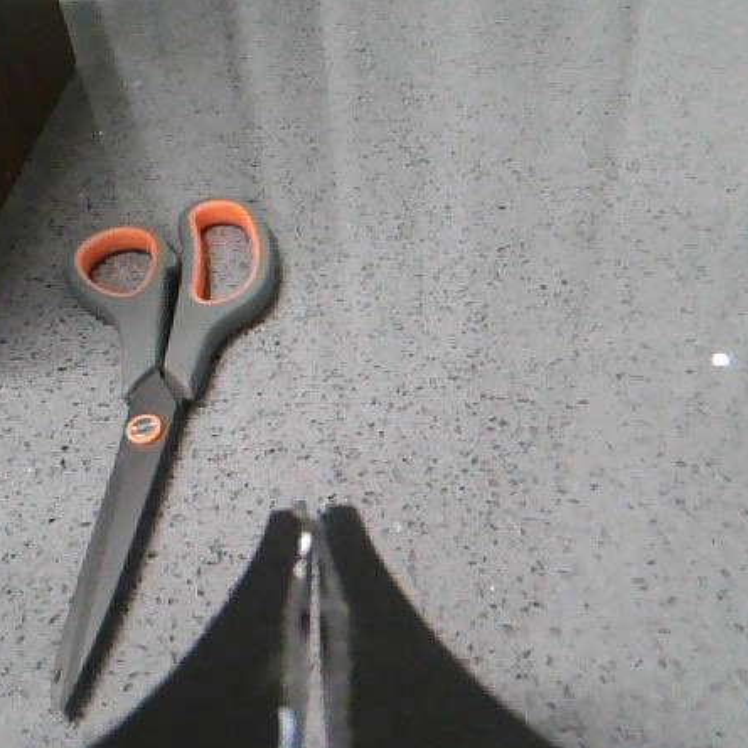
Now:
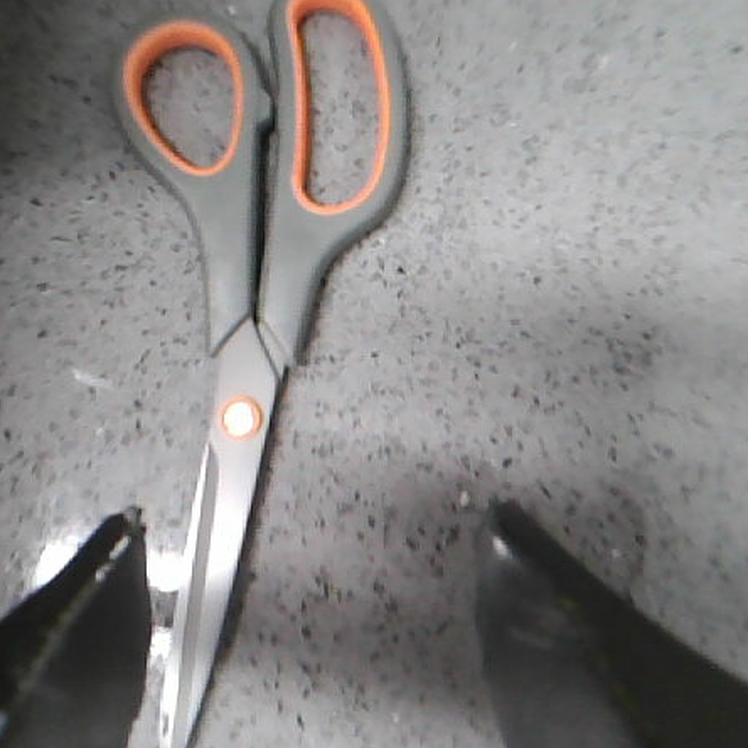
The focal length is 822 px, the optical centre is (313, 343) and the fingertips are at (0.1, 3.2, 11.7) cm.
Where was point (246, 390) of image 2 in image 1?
[150, 412]
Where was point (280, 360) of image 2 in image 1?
[180, 393]
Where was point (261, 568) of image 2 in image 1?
[161, 547]
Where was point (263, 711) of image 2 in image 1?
[158, 663]
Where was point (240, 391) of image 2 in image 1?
[144, 413]
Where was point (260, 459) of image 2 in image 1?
[159, 459]
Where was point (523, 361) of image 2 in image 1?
[377, 382]
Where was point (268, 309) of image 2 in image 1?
[171, 362]
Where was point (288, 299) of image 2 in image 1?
[186, 353]
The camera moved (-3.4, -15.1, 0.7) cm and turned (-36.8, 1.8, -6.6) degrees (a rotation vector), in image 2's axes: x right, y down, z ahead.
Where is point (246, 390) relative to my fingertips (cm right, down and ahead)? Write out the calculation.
Same point in image 1: (150, 412)
Lens distortion: small
Corrected for the turn = (150, 412) rotated by (36.8, -1.8, 6.6) degrees = (116, -199)
Parallax in y = -199 − 390 = -589 px
Pixels from centre = -199 − 343 = -542 px
Depth = (focal length × move down − pixels from centre × move ahead) ÷ parallax = (822 × (-15.1) − (-542) × 0.7) ÷ (-589) = (-12412.2 − (-379.4)) ÷ (-589) = -12032.8 ÷ (-589) = 20.4 cm
Right of the camera = (x − centre x) × depth ÷ focal length = (246 − 313) × 20.4 ÷ 822 = -1.7 cm
Down from the camera = (y − centre y) × depth ÷ focal length = (390 − 343) × 20.4 ÷ 822 = 1.2 cm
From the fingertips = (right, down, depth) − fingertips = (-1.7, 1.2, 20.4) − (0.1, 3.2, 11.7) = (-1.8, -2.0, 8.7) cm
Between the fingers? no
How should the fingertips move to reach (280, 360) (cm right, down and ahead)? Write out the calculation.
Same point in image 1: (180, 393)
Lens distortion: small
Corrected for the turn = (180, 393) rotated by (36.8, -1.8, 6.6) degrees = (152, -221)
Parallax in y = -221 − 360 = -581 px
Pixels from centre = -221 − 343 = -564 px
Depth = (focal length × move down − pixels from centre × move ahead) ÷ parallax = (822 × (-15.1) − (-564) × 0.7) ÷ (-581) = (-12412.2 − (-394.8)) ÷ (-581) = -12017.4 ÷ (-581) = 20.7 cm
Right of the camera = (x − centre x) × depth ÷ focal length = (280 − 313) × 20.7 ÷ 822 = -0.8 cm
Down from the camera = (y − centre y) × depth ÷ focal length = (360 − 343) × 20.7 ÷ 822 = 0.4 cm
From the fingertips = (right, down, depth) − fingertips = (-0.8, 0.4, 20.7) − (0.1, 3.2, 11.7) = (-0.9, -2.8, 9.0) cm
Between the fingers? no
